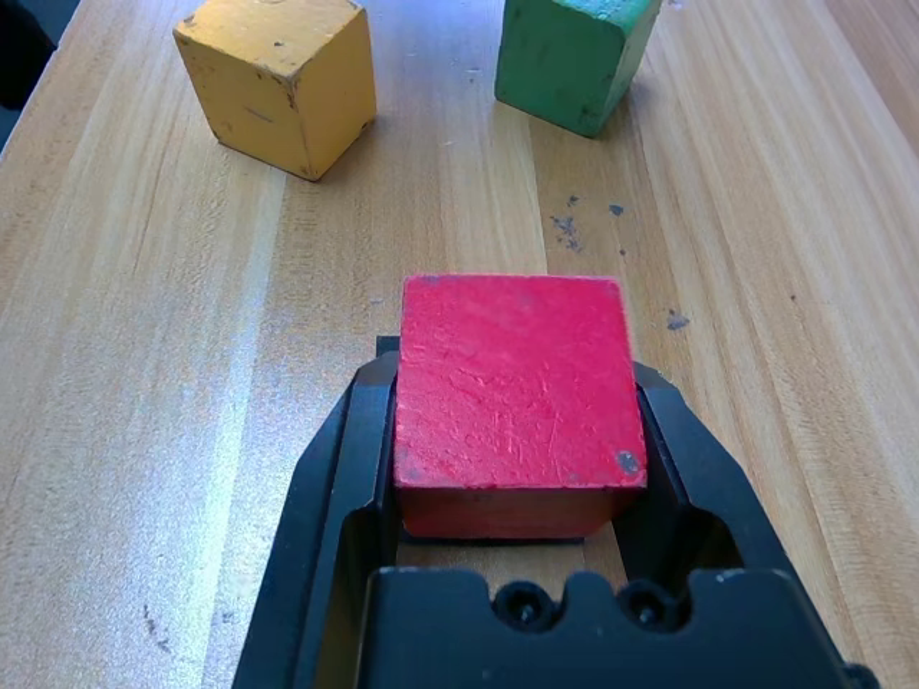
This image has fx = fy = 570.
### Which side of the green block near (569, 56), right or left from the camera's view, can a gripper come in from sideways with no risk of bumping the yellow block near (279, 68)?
right

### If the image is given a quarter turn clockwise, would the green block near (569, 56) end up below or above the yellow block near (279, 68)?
below

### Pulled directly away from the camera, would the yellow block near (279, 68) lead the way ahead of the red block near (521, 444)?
yes

